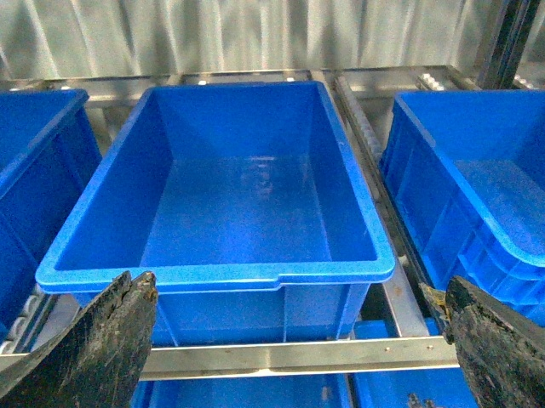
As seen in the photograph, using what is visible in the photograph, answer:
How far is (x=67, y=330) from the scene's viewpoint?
0.075m

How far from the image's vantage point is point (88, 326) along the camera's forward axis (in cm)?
7.5

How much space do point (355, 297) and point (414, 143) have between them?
1.019 feet

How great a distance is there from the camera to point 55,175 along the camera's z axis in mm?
564

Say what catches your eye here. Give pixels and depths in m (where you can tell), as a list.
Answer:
- steel rail (280,358)
- box (216,277): 0.314 m

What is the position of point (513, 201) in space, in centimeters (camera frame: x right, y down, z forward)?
(46.7, -1.2, 65.4)

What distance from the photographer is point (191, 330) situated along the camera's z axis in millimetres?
408

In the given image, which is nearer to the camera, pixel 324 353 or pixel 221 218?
pixel 324 353

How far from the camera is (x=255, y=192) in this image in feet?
2.245

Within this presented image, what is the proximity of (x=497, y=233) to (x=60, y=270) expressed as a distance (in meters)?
0.449

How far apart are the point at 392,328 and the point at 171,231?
39.1cm

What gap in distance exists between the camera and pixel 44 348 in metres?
0.070

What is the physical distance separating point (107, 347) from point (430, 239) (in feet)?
1.602

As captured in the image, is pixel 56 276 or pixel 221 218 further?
pixel 221 218

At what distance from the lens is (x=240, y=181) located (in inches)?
28.23

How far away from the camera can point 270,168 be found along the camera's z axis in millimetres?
753

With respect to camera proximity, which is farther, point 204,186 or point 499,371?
point 204,186

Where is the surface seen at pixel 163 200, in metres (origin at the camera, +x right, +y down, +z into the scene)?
(-0.217, -0.016, 0.670)
